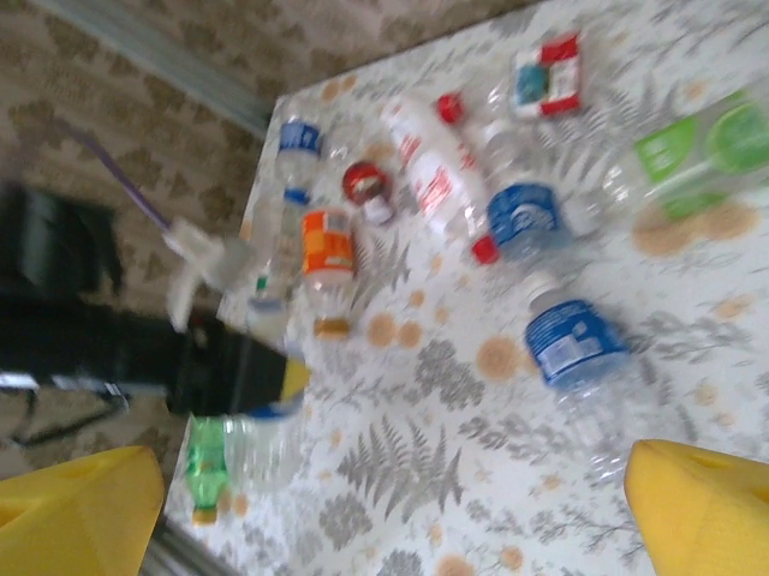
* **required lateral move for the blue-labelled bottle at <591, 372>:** Right
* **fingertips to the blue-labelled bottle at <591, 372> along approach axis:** 7.9 in
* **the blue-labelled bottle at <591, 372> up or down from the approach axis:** Down
